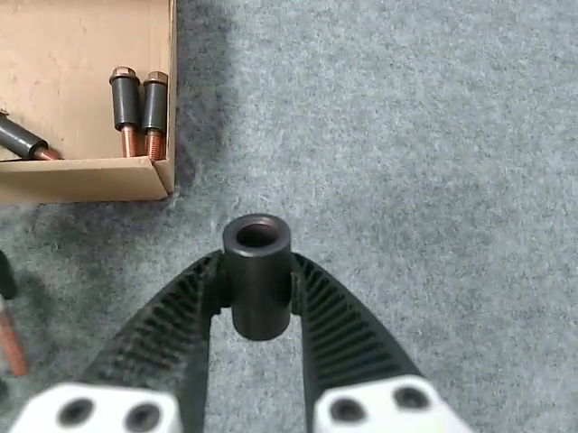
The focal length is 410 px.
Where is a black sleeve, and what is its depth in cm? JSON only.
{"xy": [259, 302], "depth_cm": 12.3}
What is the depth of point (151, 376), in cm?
8.3
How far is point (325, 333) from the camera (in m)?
0.100
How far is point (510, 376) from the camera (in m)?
0.278
